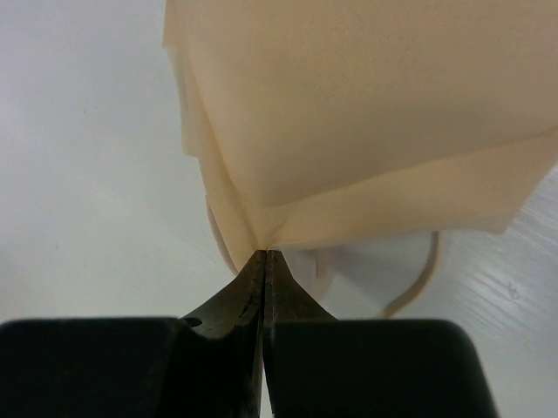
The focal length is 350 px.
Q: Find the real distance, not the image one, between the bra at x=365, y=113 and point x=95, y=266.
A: I get 21.6cm.
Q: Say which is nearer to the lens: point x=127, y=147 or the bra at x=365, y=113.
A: The bra at x=365, y=113 is in front.
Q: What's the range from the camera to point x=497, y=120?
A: Around 11.4cm.
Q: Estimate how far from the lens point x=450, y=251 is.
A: Looks like 13.4cm.
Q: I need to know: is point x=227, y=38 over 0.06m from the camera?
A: Yes.
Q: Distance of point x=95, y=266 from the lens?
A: Around 24.6cm.
